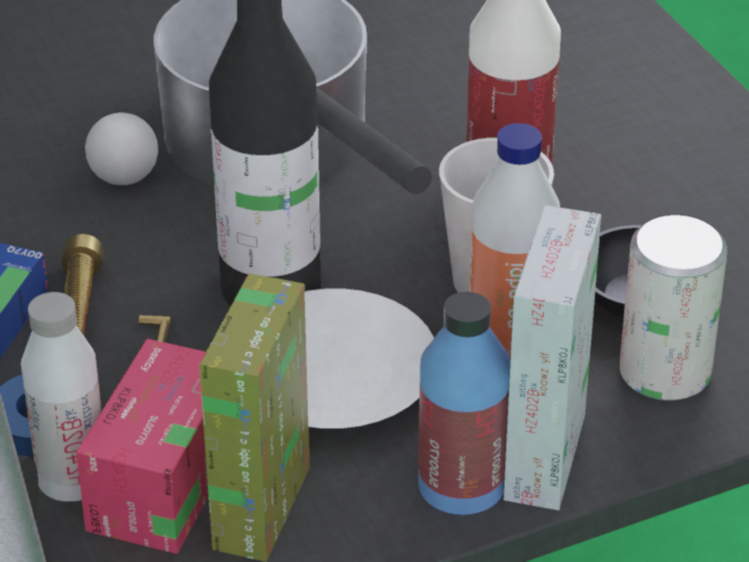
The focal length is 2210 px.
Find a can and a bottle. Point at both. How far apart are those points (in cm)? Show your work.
Can: pixel (672, 307), depth: about 151.4 cm
Bottle: pixel (463, 410), depth: about 142.8 cm
Offset across the image: about 16.1 cm
Depth offset = 151.4 - 142.8 = 8.6 cm
Distance = sqrt(offset across the image^2 + depth offset^2) = sqrt(16.1^2 + 8.6^2) = 18.3 cm
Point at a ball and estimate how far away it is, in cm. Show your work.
Location: (121, 149)
Edges: (85, 149), (157, 149)
Span in pixels = 157 - 85 = 72 px
Physical span: about 5.7 cm
Distance = focal length * physical span / span in pixels = 2210 * 5.7 / 72 = 175.0 cm
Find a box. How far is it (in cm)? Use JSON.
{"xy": [256, 415], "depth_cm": 137.1}
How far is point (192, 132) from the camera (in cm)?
174.6
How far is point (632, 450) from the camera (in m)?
1.54
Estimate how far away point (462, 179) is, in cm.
164.9
